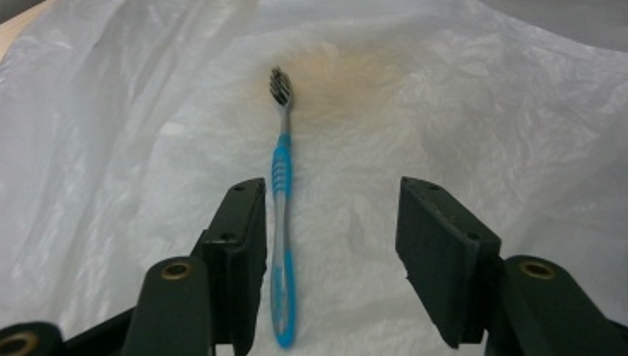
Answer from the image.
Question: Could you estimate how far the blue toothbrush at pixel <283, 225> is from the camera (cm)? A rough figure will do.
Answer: 22 cm

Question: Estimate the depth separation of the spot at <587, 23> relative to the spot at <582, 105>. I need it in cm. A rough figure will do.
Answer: 5 cm

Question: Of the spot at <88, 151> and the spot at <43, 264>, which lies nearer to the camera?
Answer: the spot at <43, 264>

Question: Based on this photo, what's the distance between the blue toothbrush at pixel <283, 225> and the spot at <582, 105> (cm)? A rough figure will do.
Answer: 22 cm

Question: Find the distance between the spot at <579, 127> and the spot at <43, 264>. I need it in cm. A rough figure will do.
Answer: 34 cm

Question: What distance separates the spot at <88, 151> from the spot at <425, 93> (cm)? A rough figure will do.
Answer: 24 cm

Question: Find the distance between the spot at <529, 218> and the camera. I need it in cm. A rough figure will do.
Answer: 21 cm

